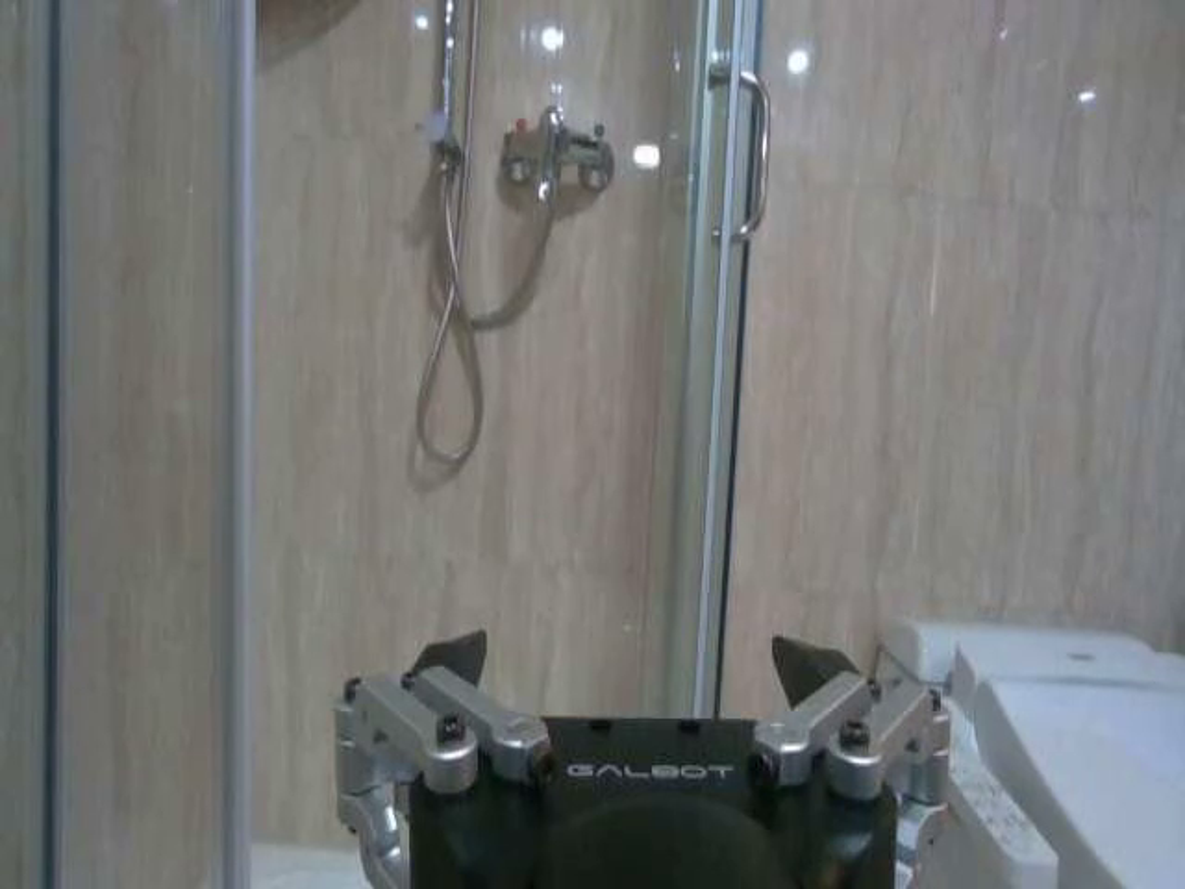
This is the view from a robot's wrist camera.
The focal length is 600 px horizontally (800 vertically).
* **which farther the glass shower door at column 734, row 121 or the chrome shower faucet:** The chrome shower faucet.
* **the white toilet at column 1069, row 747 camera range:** 80.6 cm.
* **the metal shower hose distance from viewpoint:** 113.0 cm.
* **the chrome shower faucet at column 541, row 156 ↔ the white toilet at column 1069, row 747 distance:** 105.3 cm.
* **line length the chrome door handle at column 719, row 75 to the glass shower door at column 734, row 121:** 5.3 cm.
